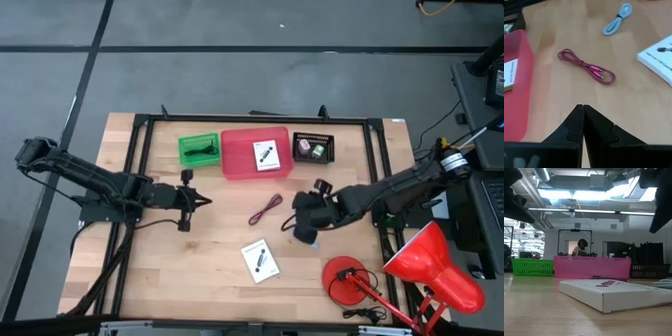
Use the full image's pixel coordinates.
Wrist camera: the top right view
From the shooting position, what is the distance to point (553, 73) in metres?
0.332

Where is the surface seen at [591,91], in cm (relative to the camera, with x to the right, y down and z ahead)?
(0.5, 1.3, 28.6)

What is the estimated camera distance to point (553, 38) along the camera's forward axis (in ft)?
1.363

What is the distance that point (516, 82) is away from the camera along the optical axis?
0.790 feet

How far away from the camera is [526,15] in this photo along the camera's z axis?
0.544 metres

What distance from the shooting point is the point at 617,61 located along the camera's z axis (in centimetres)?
32.1

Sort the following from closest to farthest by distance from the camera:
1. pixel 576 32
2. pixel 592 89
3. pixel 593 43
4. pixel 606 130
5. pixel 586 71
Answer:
pixel 606 130
pixel 592 89
pixel 586 71
pixel 593 43
pixel 576 32

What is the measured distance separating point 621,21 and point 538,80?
0.829 feet

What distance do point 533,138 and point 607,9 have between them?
39.6 centimetres

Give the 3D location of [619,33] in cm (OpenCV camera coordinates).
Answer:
(7.3, -11.9, 37.2)

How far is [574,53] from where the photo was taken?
0.347m

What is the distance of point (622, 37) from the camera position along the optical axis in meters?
0.362

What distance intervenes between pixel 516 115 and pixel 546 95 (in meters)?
0.086

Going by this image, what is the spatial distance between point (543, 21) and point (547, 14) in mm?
42

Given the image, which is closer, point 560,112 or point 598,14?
point 560,112

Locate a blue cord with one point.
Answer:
[625,11]

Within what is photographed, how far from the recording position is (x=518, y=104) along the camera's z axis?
0.234m

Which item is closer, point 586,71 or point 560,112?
point 560,112
